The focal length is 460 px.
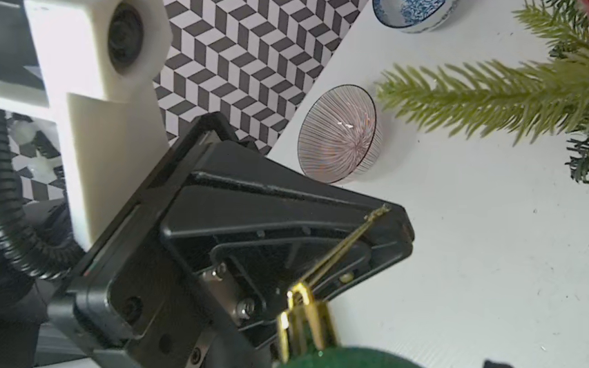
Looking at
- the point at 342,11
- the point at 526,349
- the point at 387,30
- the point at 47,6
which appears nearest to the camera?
the point at 47,6

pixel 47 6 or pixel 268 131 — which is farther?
pixel 268 131

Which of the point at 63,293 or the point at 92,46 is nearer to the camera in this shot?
the point at 92,46

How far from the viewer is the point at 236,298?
179 millimetres

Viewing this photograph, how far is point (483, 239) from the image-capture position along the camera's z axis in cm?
46.8

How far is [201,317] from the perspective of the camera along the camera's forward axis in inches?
6.96

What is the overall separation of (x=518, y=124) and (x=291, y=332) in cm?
9.9

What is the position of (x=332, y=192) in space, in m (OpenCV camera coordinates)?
(0.013, 0.002, 0.158)

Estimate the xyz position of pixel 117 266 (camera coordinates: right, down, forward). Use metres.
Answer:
(-0.054, 0.023, 0.147)

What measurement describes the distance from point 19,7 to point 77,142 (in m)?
0.04

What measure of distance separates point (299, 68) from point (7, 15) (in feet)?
2.16

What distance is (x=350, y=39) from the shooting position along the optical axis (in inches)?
26.59

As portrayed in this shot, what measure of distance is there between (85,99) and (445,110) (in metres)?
0.11

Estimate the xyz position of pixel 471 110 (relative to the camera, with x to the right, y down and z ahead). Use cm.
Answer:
(5.5, -2.2, 14.3)

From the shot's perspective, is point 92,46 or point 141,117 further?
point 141,117

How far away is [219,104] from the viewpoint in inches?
28.11

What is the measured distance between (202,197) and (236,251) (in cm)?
2.2

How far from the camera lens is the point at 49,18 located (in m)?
0.12

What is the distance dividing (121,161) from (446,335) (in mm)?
388

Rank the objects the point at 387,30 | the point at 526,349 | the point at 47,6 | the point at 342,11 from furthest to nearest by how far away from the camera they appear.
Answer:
the point at 342,11 → the point at 387,30 → the point at 526,349 → the point at 47,6

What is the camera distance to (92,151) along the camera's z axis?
15.0 cm

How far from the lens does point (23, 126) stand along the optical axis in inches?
6.07

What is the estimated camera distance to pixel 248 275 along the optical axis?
0.17 meters
